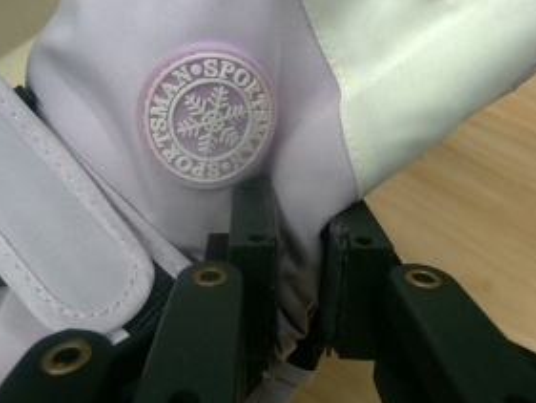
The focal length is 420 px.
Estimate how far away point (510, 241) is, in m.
0.245
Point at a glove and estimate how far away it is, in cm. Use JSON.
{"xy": [220, 75], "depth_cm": 8.0}
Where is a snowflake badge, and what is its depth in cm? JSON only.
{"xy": [205, 106], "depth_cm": 8.1}
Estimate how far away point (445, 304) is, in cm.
6.1
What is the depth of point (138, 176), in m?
0.086
